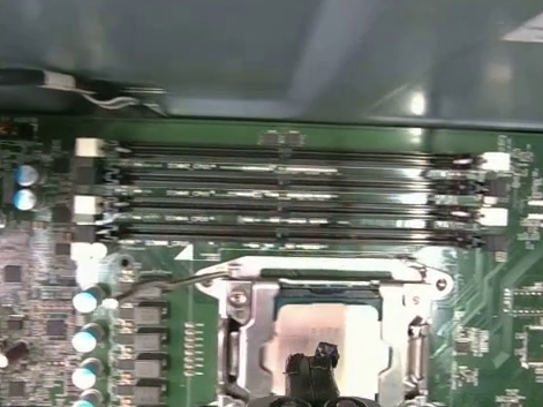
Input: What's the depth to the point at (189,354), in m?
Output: 0.184 metres or so.
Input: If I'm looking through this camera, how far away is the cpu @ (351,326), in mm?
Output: Around 178 millimetres.
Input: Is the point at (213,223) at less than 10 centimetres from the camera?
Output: nope
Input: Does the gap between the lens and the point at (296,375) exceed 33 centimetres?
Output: nope
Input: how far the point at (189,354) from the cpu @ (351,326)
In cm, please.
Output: Approximately 6.5 centimetres.
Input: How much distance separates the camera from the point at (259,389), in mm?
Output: Depth: 179 millimetres.
